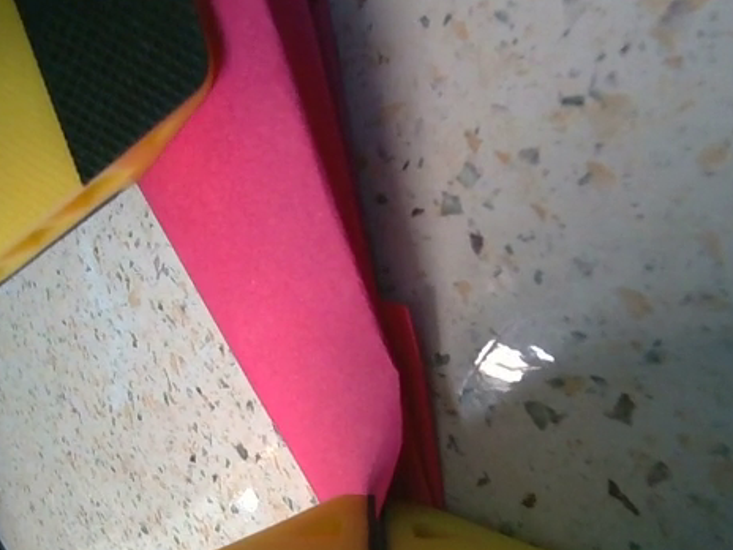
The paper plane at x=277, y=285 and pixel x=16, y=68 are 1.7in apart.
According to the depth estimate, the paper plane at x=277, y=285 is 3.6in from the camera.
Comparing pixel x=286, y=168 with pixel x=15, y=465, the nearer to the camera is pixel x=286, y=168.
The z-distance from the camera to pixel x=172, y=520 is 6.1in.
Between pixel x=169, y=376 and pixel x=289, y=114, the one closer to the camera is pixel x=289, y=114.
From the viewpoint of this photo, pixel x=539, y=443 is 2.8in away.
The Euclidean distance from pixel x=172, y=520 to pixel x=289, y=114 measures 4.7in.
